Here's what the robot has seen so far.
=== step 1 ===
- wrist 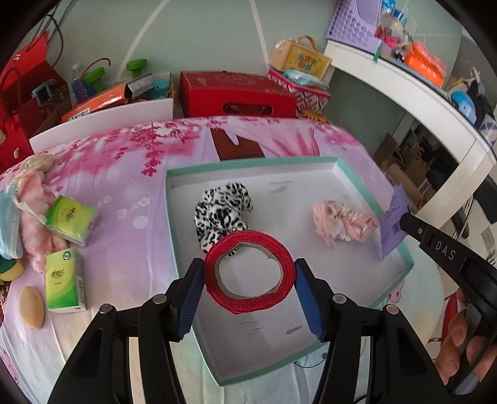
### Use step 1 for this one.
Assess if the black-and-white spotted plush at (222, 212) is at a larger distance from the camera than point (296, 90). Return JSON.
{"result": false}

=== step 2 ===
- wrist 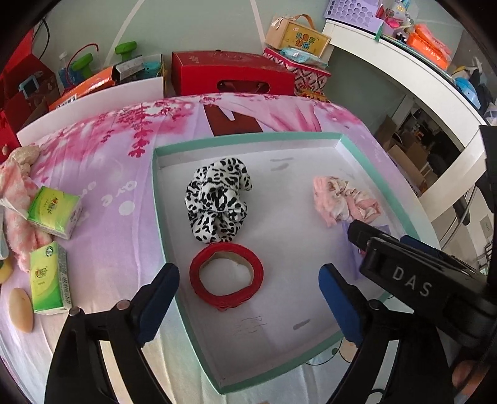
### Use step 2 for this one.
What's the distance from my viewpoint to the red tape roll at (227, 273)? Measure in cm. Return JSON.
{"result_cm": 15.4}

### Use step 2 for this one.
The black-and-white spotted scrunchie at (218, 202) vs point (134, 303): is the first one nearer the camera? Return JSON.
{"result": false}

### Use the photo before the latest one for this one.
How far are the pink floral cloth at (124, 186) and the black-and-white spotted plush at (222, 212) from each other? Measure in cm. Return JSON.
{"result_cm": 15.7}

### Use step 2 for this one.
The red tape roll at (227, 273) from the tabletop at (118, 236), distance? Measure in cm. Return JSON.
{"result_cm": 10.9}

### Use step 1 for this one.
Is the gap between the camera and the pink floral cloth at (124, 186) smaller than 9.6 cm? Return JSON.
{"result": false}

